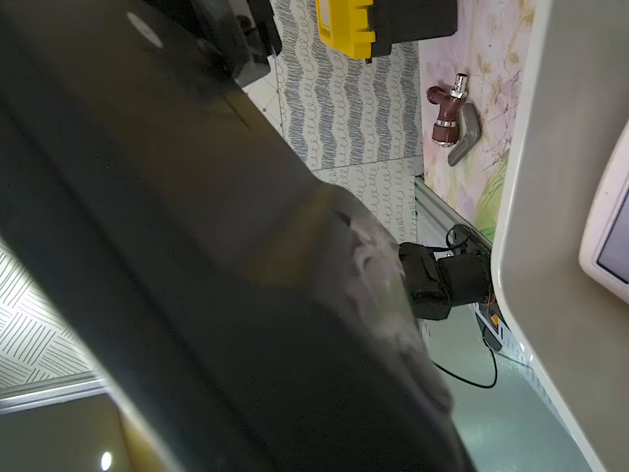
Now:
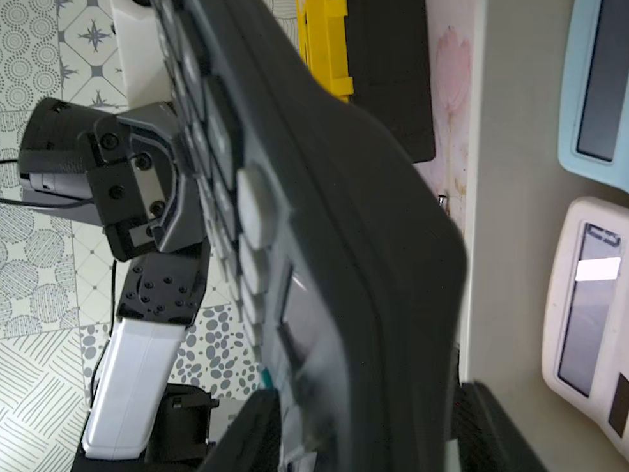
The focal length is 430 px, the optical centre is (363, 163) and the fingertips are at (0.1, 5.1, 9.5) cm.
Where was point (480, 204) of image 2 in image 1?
[540, 81]
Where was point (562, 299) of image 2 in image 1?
[617, 187]
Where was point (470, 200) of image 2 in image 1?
[528, 78]
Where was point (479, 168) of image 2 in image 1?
[545, 40]
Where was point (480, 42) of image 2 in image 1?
out of view
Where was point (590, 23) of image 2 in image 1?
out of view
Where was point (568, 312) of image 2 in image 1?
[621, 201]
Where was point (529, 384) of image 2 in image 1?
[562, 268]
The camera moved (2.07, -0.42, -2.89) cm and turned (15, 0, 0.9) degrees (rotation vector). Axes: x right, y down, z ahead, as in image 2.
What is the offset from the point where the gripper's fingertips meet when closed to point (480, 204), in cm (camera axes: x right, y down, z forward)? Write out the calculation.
In image 1: (540, 81)
Lens distortion: small
Without the rotation = (540, 81) rotated by (-15, 0, -0.9) degrees = (537, 192)
Parallax in x = 537 - 480 = 57 px
Pixels from centre = 537 - 363 = 174 px
Depth = (focal length · move right - pixels from centre · move ahead) / parallax = (430 · 2.07 - 174 · (-2.89)) / 57 = (890.1 - (-502.86)) / 57 = 1392.96 / 57 = 24.4 cm
Right of the camera ≈ 6.6 cm
Down from the camera ≈ 2.1 cm
Offset = (right, down, depth) - fingertips = (6.6, 2.1, 24.4) - (0.1, 5.1, 9.5) = (6.5, -3.0, 14.9) cm
Between the fingers? no
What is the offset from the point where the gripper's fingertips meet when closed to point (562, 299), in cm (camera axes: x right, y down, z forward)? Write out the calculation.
In image 1: (617, 187)
Lens distortion: small
Without the rotation = (617, 187) rotated by (-15, 0, -0.9) degrees = (631, 300)
Parallax in x = 631 - 562 = 69 px
Pixels from centre = 631 - 363 = 268 px
Depth = (focal length · move right - pixels from centre · move ahead) / parallax = (430 · 2.07 - 268 · (-2.89)) / 69 = (890.1 - (-774.52)) / 69 = 1664.62 / 69 = 24.1 cm
Right of the camera ≈ 11.1 cm
Down from the camera ≈ 7.1 cm
Offset = (right, down, depth) - fingertips = (11.1, 7.1, 24.1) - (0.1, 5.1, 9.5) = (11.0, 2.0, 14.6) cm
Between the fingers? no
